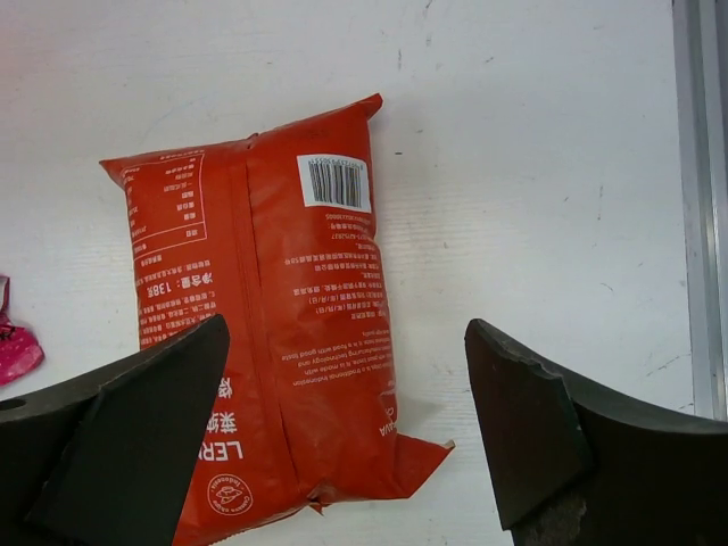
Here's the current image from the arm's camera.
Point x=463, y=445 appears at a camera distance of 30.7 centimeters.
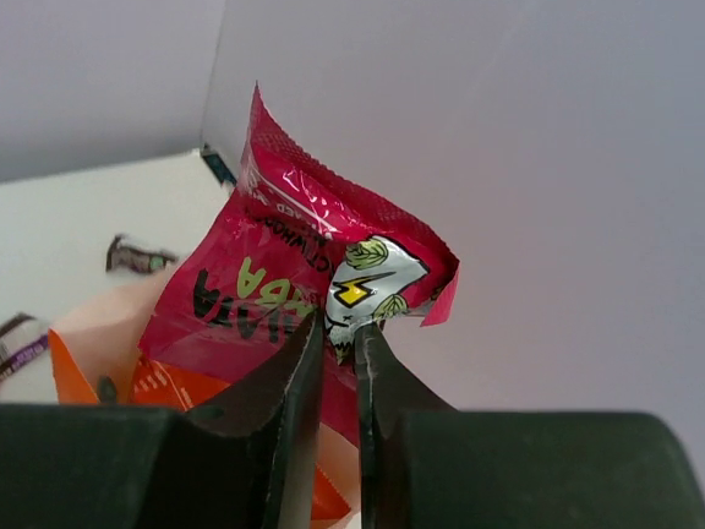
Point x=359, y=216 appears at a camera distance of 12.8 centimeters.
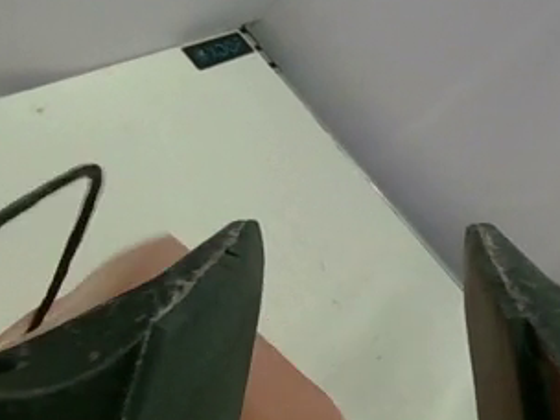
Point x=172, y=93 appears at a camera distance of 78.0 centimeters.
